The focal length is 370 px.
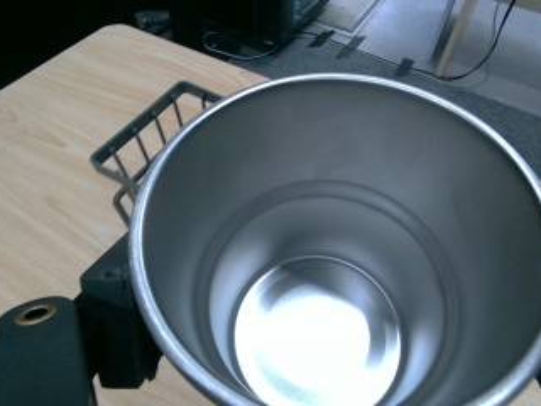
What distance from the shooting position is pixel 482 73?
1.523 metres

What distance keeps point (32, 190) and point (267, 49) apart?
55.03 inches

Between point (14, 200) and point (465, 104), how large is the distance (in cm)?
152.7

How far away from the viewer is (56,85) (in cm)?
43.5

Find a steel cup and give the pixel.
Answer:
(345, 246)

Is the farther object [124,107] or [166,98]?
[124,107]

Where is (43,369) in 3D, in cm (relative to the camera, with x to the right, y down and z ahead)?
(-3.2, 2.3, 5.3)

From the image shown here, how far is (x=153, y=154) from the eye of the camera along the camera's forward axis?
0.372 meters

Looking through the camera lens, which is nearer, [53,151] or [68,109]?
[53,151]

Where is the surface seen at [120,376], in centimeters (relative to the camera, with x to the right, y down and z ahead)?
(-3.0, 3.5, 7.5)

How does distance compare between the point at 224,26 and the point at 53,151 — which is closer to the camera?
the point at 53,151

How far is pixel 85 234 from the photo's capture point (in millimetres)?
320

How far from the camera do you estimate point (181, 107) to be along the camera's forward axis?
16.22 inches

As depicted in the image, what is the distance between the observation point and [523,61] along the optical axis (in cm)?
156.6

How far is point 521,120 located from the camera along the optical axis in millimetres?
1356

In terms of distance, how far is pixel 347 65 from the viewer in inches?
61.90

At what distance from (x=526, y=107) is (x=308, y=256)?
5.518 feet
